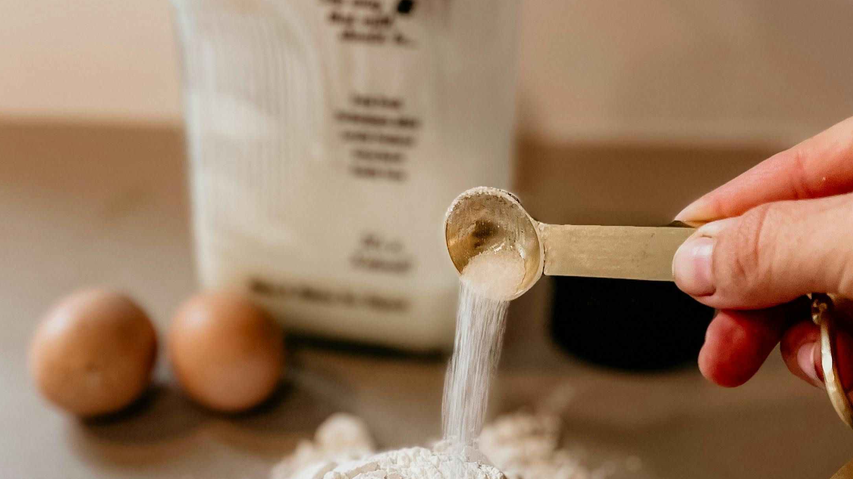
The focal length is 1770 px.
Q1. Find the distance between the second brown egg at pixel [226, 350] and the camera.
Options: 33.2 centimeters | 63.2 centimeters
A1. 63.2 centimeters

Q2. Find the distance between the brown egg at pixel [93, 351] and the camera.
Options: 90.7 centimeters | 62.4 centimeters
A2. 62.4 centimeters

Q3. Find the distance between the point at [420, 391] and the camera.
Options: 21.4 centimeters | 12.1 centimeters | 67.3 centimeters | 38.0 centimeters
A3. 67.3 centimeters

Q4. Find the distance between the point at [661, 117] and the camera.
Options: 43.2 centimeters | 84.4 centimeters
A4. 84.4 centimeters

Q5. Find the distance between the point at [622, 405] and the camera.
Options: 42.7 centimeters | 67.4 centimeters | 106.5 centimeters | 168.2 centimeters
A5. 67.4 centimeters

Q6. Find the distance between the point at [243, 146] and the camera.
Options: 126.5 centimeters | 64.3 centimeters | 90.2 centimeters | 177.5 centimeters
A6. 64.3 centimeters

